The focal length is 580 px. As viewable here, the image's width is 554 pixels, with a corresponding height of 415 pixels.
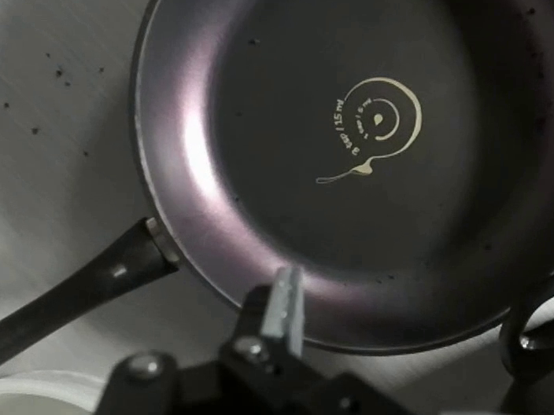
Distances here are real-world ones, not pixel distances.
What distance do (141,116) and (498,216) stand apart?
259 millimetres

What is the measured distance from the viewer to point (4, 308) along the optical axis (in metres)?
0.51

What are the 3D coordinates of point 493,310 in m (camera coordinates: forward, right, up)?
(0.375, 0.147, -0.070)

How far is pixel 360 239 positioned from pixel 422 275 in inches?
2.16

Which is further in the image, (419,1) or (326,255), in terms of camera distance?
(326,255)

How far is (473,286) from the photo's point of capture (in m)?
0.41

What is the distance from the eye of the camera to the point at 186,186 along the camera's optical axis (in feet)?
1.38

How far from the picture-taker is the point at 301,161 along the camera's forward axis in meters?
0.43

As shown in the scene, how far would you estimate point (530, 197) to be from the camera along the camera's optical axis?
397mm

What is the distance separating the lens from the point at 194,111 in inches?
16.67

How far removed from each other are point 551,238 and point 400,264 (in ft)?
0.37

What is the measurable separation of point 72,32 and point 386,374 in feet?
1.16

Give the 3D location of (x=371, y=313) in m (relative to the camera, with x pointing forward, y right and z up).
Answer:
(0.424, 0.070, -0.079)

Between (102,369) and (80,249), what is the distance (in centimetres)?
10.4

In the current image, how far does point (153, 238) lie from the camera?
41.4cm

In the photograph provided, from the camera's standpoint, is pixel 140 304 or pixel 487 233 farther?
pixel 140 304

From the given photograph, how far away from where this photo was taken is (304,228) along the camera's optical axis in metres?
0.44

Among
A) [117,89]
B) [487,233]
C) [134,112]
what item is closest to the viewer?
[134,112]

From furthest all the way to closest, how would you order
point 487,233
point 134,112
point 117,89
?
1. point 117,89
2. point 487,233
3. point 134,112

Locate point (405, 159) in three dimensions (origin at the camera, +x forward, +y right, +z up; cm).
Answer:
(41.9, 9.5, 3.6)

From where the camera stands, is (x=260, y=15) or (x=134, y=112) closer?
(x=134, y=112)

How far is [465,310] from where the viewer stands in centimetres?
39.4

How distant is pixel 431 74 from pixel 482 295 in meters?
0.16
